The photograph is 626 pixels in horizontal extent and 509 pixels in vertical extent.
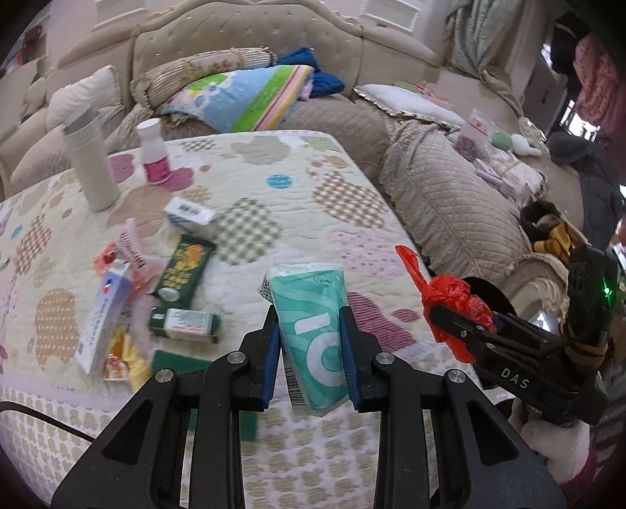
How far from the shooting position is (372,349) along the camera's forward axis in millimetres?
84

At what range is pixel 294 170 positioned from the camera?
1.338 ft

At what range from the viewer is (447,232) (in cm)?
82.0

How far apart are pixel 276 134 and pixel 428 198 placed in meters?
0.718

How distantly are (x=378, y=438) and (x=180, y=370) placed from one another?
0.626ft

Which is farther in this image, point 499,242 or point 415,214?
point 415,214

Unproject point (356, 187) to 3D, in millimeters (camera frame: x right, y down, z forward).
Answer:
(82, -120, 404)

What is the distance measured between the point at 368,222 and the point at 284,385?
257 mm

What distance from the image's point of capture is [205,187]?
343 millimetres

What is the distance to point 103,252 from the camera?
0.738ft

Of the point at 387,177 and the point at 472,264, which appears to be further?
the point at 387,177

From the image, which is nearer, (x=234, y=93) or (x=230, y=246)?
(x=230, y=246)

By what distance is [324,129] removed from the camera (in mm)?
953

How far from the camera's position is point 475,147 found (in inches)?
35.89

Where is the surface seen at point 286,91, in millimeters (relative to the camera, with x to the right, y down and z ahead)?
(-99, -693, 840)

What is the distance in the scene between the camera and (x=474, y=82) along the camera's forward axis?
1.089 m

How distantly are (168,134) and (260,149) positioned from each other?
614 millimetres
